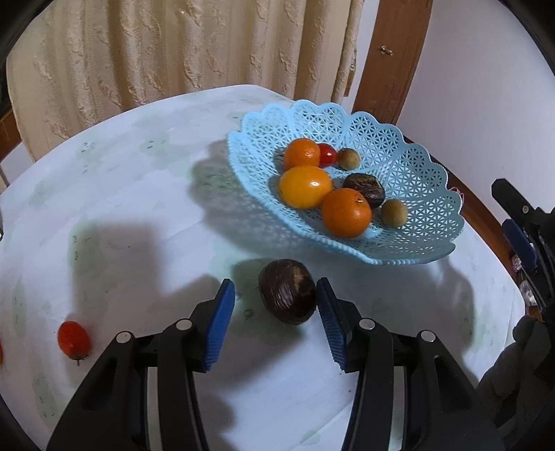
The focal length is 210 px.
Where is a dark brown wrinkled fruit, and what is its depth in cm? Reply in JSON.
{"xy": [286, 284], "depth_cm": 11.2}
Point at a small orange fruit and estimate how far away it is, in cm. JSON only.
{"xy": [346, 210], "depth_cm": 14.8}
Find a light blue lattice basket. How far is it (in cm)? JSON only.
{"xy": [407, 174], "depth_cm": 20.3}
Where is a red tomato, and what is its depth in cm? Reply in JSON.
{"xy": [328, 155], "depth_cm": 20.8}
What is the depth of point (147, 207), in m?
0.172
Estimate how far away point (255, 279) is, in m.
0.143
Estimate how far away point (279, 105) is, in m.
0.202
